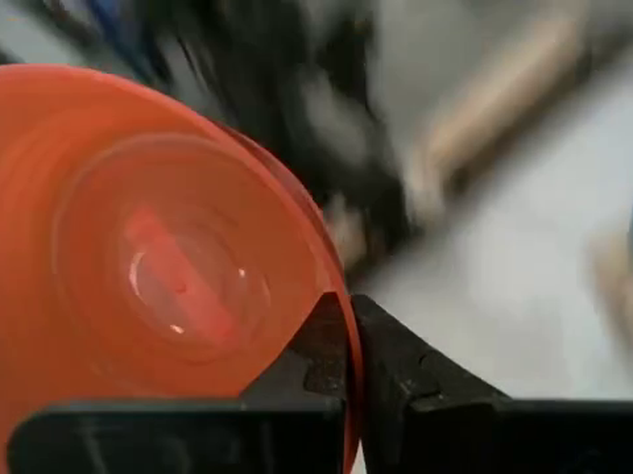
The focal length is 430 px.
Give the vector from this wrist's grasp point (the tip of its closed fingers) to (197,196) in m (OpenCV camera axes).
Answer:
(-0.047, -0.032, 0.029)

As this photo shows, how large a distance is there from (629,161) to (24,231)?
1.833ft

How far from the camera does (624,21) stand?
54.4 cm

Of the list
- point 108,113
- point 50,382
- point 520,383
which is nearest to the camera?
point 108,113

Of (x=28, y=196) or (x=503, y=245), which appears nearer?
(x=28, y=196)

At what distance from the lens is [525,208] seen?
52.4cm

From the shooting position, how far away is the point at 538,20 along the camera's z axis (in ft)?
2.03

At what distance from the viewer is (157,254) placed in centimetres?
14.6

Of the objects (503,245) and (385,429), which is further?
(503,245)

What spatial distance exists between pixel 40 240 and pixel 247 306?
0.07 meters

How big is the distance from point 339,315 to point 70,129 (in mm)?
95

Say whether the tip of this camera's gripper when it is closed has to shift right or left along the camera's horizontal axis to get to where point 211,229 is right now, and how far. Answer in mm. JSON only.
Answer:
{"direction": "left", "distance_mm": 43}

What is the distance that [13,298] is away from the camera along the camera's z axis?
0.451ft

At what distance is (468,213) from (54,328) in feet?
1.70

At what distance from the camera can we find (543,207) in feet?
1.68

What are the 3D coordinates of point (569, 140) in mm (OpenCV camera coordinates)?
(308, -118, 526)

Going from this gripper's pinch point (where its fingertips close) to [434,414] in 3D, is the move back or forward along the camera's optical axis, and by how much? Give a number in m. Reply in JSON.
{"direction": "back", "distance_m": 0.058}

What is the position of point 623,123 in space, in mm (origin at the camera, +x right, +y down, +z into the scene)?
(351, -131, 495)

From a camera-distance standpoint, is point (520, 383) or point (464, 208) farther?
point (464, 208)

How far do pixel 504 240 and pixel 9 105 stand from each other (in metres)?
0.52

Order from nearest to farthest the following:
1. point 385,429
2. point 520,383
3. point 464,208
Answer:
point 385,429
point 520,383
point 464,208

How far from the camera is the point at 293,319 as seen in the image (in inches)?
5.54

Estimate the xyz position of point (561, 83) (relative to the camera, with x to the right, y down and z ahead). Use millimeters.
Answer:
(319, -200, 562)

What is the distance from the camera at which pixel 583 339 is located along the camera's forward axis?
1.402 ft

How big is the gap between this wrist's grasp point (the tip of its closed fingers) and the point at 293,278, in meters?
0.03

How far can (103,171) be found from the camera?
0.14 m

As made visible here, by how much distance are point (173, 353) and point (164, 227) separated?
0.04 metres
